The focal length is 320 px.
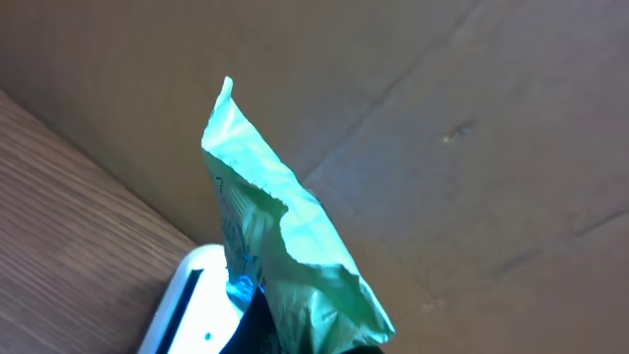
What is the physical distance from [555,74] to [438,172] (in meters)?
0.076

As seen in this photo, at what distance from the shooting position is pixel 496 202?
0.194m

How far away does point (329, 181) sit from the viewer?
22.6 cm

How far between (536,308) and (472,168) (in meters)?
0.121

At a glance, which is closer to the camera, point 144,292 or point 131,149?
point 144,292

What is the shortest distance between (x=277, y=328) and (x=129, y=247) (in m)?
0.243

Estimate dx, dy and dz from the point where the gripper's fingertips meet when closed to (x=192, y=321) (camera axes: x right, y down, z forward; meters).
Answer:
(-0.067, 0.046, 0.082)

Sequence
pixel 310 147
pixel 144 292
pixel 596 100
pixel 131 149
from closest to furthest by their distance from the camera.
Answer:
pixel 596 100, pixel 310 147, pixel 144 292, pixel 131 149

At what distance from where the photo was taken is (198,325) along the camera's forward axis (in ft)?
0.583

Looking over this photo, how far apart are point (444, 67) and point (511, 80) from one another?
33 mm

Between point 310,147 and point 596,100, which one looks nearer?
point 596,100

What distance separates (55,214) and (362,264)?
9.48 inches

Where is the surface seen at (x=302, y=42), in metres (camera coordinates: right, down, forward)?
(-0.006, -0.077, 0.185)

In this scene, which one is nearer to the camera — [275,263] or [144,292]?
[275,263]

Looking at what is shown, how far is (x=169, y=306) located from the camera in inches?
6.89

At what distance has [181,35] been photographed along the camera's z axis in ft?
0.685

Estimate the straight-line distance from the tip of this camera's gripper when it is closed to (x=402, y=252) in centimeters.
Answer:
15.8

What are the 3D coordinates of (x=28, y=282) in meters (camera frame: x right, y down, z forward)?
(-0.186, 0.070, 0.208)

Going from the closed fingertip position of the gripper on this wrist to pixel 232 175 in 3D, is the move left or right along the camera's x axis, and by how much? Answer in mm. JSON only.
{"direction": "left", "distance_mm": 19}

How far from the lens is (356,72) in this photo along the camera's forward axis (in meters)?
0.183

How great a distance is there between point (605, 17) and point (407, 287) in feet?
0.659

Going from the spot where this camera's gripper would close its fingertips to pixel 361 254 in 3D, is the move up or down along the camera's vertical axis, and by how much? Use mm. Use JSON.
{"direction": "down", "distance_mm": 27}

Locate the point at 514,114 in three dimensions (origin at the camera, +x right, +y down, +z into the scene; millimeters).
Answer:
(107, -32, 167)

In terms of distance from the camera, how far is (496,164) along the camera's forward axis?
183 millimetres

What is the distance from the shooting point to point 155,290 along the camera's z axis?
25.1 cm

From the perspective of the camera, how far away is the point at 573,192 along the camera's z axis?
17.7 centimetres

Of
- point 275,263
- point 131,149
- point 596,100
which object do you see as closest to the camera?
point 275,263
